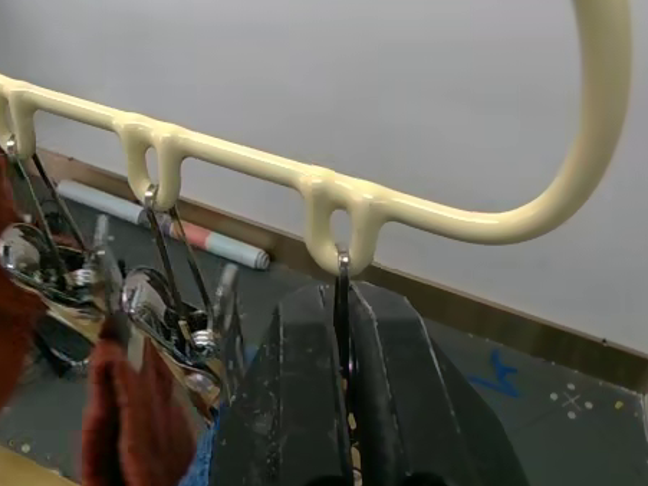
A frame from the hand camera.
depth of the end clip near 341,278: 0.098 m.
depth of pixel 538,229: 0.104 m.
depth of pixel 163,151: 0.132 m.
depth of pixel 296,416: 0.065 m.
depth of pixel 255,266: 1.162 m.
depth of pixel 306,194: 0.116 m.
